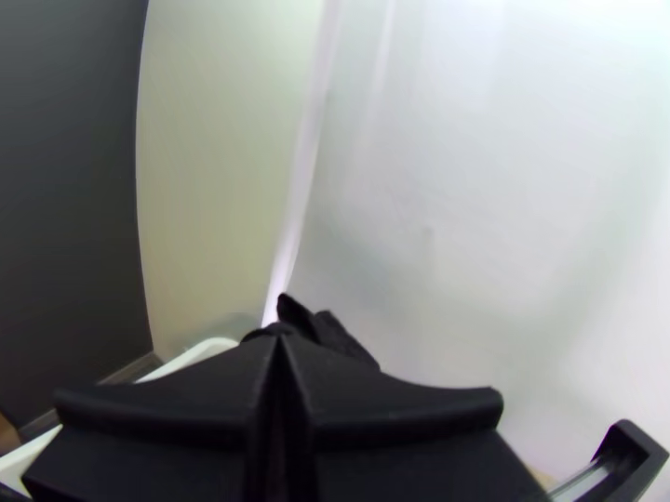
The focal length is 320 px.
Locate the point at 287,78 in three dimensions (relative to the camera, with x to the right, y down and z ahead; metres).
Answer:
(-0.070, -0.293, 0.484)

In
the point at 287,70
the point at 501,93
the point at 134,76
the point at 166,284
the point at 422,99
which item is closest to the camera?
the point at 501,93

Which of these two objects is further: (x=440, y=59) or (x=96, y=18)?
(x=96, y=18)

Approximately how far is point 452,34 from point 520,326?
17.99 inches

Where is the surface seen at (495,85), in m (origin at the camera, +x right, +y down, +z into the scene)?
(0.229, -0.220, 0.357)

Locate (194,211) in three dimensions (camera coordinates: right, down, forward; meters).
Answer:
(-0.337, -0.098, 0.717)

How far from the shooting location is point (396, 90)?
1.386ft

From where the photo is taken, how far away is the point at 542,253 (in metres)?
0.413

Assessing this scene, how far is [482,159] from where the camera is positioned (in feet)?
1.337

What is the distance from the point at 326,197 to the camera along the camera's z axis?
0.545m

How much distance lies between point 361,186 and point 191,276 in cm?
57.0

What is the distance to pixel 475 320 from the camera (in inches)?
19.84

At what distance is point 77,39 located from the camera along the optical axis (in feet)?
1.447

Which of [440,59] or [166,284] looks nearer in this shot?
[440,59]

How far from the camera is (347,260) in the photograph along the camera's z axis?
0.573 m

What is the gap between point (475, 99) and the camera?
1.241 ft

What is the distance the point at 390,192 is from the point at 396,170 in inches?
1.48

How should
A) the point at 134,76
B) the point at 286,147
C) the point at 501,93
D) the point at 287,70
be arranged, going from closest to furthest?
the point at 501,93 < the point at 287,70 < the point at 286,147 < the point at 134,76

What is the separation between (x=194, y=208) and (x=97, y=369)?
0.891 metres

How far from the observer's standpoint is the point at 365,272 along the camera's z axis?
56.7 cm

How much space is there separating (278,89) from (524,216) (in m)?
0.441

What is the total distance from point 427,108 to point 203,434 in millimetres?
468

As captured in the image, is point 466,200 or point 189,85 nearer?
point 466,200
